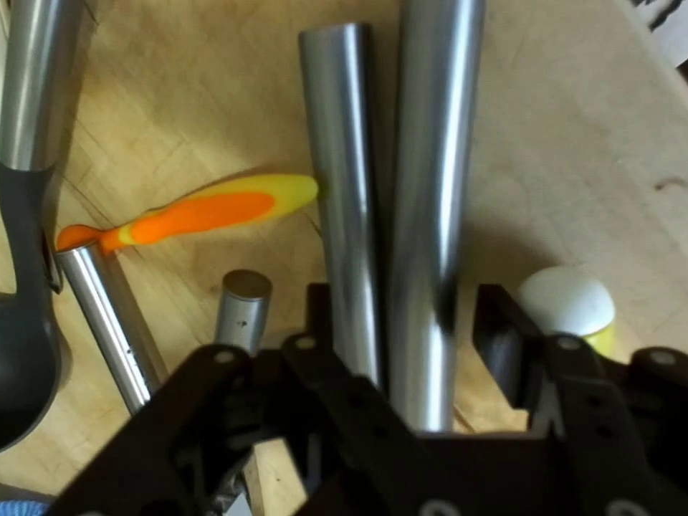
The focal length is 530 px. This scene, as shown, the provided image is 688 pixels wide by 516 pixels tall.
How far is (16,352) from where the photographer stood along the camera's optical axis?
0.929 feet

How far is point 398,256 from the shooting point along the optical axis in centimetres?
15.9

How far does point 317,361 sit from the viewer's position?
117 millimetres

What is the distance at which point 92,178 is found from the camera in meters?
0.226

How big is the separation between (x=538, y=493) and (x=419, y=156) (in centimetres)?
8.8

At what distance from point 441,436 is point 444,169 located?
0.074 metres

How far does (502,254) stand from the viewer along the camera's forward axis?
17.8cm

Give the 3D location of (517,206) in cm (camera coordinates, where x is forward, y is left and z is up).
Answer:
(17.0, -5.4, 1.6)

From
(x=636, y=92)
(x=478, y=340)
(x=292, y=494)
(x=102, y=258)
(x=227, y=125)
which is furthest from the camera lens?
(x=292, y=494)

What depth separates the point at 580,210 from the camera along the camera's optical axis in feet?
0.537

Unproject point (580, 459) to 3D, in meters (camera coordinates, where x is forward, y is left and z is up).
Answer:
(0.082, -0.036, -0.030)

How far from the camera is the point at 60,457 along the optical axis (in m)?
0.348

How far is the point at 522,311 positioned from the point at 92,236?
18.5cm

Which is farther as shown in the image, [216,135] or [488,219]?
[216,135]

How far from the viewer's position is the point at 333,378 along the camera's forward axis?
10.4cm

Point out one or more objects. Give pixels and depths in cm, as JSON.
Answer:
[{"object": "orange spoon", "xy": [216, 208], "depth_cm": 18.6}]

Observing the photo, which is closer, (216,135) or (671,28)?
(216,135)

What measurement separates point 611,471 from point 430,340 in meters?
0.087
